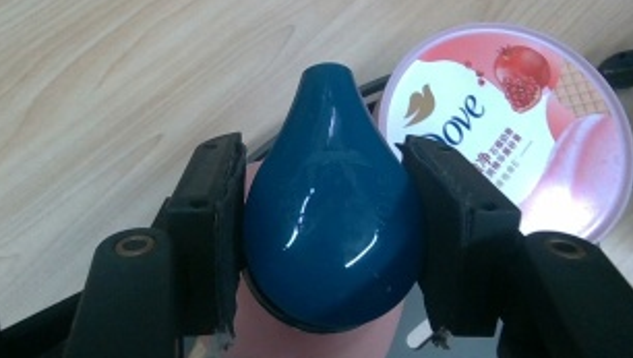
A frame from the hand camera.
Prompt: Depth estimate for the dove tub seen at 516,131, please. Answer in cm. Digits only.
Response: 17.4

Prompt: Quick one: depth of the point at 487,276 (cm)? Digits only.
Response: 8.0

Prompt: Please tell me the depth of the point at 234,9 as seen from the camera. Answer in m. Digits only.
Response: 0.256

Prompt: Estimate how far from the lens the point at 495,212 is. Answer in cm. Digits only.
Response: 7.7

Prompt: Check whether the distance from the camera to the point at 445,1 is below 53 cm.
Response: Yes

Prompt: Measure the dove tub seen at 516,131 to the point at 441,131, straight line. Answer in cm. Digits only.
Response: 2.8

